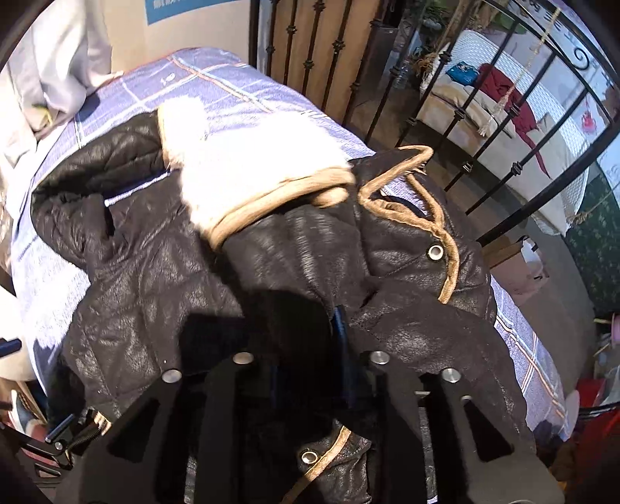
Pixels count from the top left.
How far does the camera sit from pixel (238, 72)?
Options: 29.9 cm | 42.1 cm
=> 42.1 cm
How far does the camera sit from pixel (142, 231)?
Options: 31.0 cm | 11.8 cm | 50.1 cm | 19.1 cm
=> 19.1 cm
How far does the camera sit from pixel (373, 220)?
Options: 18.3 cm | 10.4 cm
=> 18.3 cm
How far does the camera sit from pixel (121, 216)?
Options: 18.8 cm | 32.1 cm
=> 18.8 cm
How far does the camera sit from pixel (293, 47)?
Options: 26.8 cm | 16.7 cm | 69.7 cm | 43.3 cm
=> 69.7 cm
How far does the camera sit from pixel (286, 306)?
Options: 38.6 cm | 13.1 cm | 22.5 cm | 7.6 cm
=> 13.1 cm
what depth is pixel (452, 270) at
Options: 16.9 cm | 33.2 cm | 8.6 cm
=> 16.9 cm
